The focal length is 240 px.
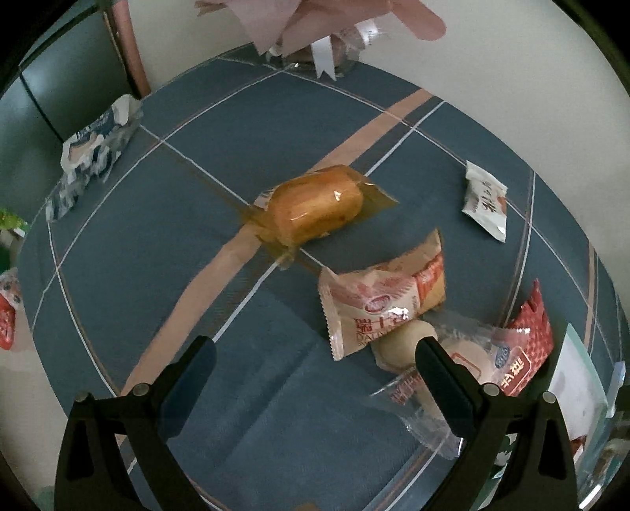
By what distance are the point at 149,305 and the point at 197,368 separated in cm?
12.4

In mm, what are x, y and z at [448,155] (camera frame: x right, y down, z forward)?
(165, -140, 238)

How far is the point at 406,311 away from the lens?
137 millimetres

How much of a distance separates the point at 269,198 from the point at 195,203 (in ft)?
0.299

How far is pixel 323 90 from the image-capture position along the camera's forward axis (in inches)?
10.62

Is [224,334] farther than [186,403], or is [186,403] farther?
[224,334]

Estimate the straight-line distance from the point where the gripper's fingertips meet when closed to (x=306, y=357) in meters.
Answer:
0.041

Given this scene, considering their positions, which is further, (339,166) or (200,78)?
(200,78)

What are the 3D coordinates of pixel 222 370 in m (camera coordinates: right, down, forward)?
(-0.066, 0.072, 0.155)

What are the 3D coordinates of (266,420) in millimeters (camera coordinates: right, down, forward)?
(-34, 106, 145)

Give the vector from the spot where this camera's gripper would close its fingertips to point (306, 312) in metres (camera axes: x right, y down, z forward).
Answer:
(-0.005, -0.004, 0.042)

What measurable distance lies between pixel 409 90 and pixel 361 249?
0.316 metres

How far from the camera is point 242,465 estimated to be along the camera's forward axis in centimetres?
13.0

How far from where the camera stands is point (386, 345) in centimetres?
15.4

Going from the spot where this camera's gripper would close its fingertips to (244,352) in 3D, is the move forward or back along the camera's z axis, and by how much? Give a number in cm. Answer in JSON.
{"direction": "forward", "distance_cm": 3.0}

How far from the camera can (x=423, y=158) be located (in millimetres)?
232

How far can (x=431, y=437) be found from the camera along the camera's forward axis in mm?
139

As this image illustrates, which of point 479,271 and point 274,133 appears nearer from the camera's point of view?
point 479,271

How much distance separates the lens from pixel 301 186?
0.154 metres

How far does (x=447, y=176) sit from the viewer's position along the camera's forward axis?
0.740ft

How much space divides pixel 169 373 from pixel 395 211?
20.5 centimetres

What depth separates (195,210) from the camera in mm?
197

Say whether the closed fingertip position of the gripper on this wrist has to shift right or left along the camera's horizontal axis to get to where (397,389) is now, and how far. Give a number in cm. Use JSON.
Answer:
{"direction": "right", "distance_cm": 5.5}

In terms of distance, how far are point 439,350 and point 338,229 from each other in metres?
0.132

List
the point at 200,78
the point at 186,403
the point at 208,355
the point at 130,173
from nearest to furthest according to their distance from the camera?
the point at 186,403
the point at 208,355
the point at 130,173
the point at 200,78

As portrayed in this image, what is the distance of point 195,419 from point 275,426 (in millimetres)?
61

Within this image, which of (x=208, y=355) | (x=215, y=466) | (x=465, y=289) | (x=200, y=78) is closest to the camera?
(x=208, y=355)
